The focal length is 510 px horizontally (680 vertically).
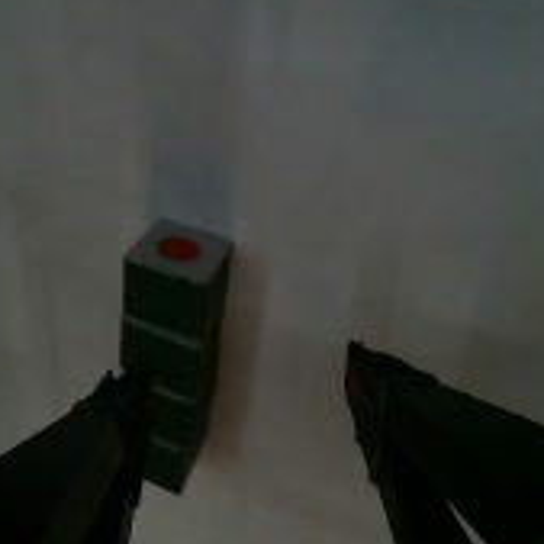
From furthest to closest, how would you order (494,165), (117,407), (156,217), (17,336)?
(17,336), (156,217), (494,165), (117,407)

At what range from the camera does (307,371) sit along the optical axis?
0.876 feet

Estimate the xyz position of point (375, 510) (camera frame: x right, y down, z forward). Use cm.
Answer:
(5.7, 9.9, 28.1)

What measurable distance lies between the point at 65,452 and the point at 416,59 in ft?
0.582

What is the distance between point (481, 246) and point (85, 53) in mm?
198

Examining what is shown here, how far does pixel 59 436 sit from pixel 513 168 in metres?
0.189

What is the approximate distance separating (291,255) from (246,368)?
58mm

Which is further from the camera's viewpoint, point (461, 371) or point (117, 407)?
point (461, 371)

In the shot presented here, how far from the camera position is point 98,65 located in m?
0.250

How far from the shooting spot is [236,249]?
10.13 inches

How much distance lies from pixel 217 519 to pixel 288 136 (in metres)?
0.190

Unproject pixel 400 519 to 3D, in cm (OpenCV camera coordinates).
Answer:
(2.9, 4.2, 11.5)

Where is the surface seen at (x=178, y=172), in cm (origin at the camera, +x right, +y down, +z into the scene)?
(-4.7, -3.8, 25.4)

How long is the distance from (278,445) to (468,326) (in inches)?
4.46

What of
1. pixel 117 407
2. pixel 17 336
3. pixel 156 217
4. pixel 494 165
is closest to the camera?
pixel 117 407

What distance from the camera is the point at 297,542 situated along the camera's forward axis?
30.4 centimetres

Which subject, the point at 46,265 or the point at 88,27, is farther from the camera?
the point at 46,265

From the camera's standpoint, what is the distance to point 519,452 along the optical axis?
88 mm

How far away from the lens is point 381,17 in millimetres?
210

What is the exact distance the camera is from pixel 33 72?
261 mm

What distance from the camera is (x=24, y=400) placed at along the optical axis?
1.114 ft

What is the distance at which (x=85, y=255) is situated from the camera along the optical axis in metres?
0.287

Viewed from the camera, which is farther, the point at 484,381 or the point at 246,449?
the point at 246,449
